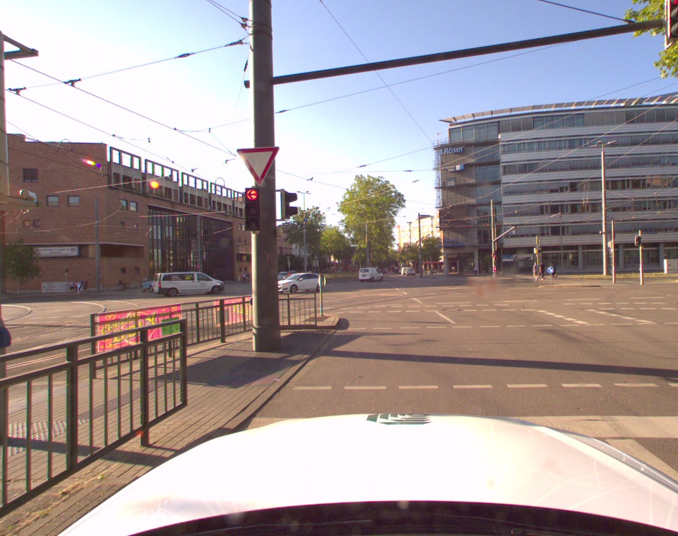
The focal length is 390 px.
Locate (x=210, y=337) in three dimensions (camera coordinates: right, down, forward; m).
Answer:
(-2.73, 1.50, 8.92)

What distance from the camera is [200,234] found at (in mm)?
73530

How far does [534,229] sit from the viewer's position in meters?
55.4

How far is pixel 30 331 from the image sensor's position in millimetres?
13600

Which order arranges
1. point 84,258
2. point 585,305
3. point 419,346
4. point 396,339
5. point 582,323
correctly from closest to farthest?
point 419,346 → point 396,339 → point 582,323 → point 585,305 → point 84,258

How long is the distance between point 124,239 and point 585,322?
64.3 metres

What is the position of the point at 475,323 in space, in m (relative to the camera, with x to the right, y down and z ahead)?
(3.85, 1.52, 10.32)

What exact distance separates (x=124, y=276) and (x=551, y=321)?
63.1 metres

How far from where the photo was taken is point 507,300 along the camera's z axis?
648 inches

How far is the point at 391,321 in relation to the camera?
11.2 metres

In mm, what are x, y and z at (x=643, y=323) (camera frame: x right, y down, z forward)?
(8035, 1441, 9110)

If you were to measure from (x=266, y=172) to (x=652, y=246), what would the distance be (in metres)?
66.0

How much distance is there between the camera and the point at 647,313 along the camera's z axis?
35.7ft

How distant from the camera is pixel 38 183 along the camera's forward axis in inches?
2303

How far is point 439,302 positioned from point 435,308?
231 centimetres

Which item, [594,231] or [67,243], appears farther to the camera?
[67,243]

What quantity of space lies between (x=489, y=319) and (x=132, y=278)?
205 ft

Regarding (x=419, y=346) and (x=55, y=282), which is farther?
(x=55, y=282)

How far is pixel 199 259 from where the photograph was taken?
64.8m

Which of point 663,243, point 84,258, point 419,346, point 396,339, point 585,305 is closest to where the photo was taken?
point 419,346

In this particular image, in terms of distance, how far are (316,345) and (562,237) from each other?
57.6 metres

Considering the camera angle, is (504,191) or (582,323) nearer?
(582,323)

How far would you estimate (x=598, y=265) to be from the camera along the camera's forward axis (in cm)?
5385
